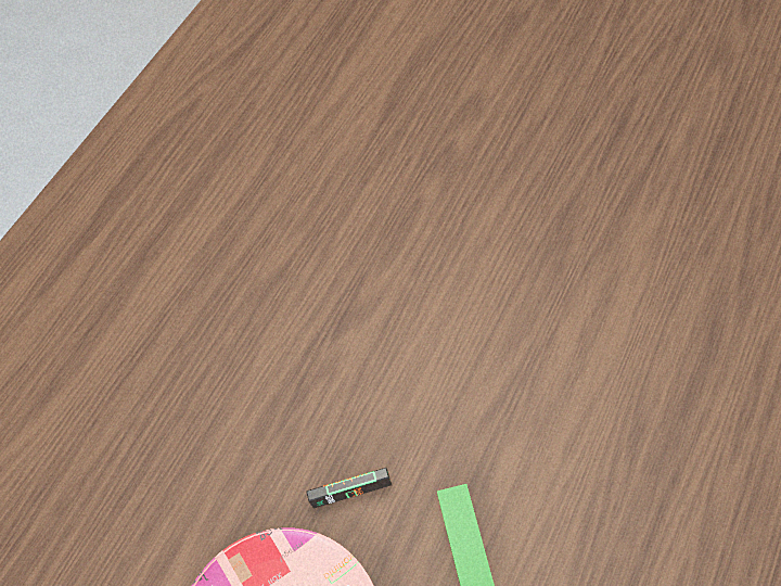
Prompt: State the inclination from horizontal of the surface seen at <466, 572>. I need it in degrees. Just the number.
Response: 0

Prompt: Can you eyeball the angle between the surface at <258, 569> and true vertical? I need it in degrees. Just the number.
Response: 89

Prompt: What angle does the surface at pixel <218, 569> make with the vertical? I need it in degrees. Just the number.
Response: 66

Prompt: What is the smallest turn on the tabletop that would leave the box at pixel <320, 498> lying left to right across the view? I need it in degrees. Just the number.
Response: 15

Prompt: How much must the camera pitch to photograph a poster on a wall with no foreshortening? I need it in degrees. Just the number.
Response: 61

